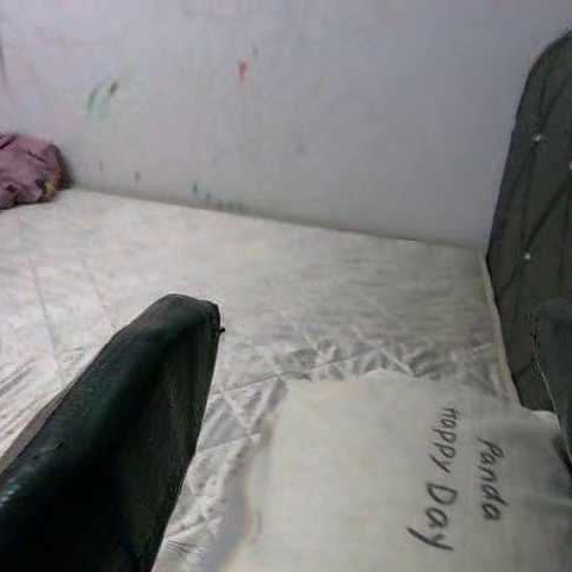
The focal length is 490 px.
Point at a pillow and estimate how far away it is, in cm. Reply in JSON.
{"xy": [385, 470], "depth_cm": 38.6}
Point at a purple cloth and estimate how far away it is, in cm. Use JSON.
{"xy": [7, 172], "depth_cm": 128.3}
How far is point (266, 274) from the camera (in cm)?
102.6
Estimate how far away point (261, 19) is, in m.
1.156
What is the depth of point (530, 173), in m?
0.882
